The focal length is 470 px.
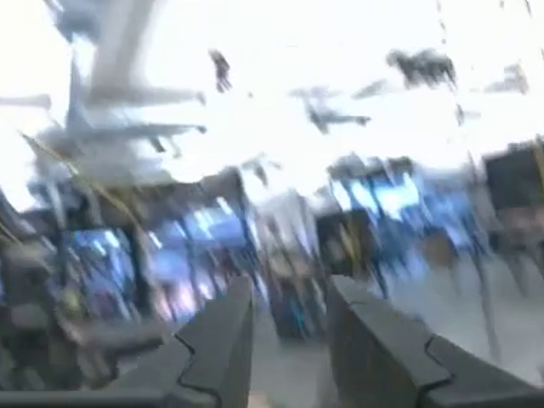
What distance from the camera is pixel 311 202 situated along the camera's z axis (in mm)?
5158

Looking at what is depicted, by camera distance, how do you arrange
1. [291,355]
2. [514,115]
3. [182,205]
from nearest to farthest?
[514,115] → [291,355] → [182,205]

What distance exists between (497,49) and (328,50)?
1.496m

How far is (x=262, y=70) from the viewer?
4.401 meters

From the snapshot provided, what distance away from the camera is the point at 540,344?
3754mm

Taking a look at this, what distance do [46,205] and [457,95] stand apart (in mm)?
4244

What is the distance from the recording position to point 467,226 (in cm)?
493.2

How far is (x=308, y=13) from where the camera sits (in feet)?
13.009

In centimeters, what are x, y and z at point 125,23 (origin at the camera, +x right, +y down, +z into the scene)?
(-119.7, -146.4, 375.3)

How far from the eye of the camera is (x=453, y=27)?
4.195 m

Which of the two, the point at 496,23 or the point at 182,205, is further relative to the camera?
the point at 182,205

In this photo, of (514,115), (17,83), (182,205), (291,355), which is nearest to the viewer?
(17,83)

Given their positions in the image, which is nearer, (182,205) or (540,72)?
(540,72)

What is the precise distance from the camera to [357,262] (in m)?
4.872

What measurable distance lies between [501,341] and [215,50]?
353.7 centimetres

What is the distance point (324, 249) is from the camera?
5.002m

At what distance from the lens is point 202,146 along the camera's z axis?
16.740ft

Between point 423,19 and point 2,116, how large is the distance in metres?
3.902

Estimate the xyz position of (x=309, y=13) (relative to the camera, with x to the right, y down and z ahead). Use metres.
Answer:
(0.312, -1.598, 3.967)

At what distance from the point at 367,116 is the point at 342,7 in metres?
1.319

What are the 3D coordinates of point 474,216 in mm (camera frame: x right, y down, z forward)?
(2092, 137, 4923)

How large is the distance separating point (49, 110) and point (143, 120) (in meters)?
0.893
